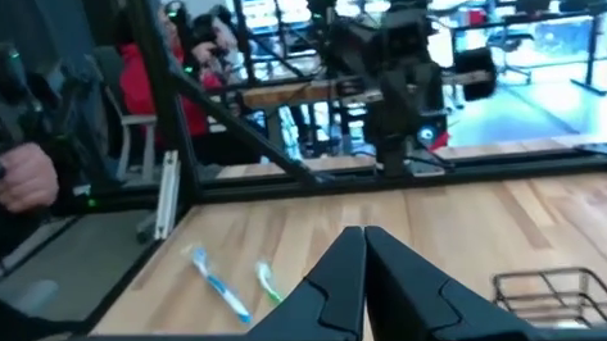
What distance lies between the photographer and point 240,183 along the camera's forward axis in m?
0.790

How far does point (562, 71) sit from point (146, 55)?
4431 mm

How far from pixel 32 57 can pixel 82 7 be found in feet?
2.600

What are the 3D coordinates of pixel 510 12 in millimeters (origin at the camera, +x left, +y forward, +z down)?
(-1965, 3835, -1506)

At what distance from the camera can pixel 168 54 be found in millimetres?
676

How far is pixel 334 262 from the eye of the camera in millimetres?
82

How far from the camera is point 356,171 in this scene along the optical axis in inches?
29.70

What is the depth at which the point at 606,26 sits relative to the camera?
12.735 feet

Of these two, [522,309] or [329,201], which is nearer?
[522,309]

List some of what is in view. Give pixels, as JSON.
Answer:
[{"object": "person", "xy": [32, 178]}]

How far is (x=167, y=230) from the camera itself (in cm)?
67.8

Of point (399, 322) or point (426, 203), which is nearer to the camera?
point (399, 322)

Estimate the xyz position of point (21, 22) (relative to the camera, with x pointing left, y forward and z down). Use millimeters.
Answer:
(1844, 2848, -971)

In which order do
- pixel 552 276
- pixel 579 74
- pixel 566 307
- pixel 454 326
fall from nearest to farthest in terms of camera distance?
pixel 454 326, pixel 566 307, pixel 552 276, pixel 579 74

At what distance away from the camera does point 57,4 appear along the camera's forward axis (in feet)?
10.433

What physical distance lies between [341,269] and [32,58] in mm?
3417

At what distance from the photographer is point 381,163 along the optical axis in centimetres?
70.6

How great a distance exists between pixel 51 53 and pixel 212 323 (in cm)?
323.9
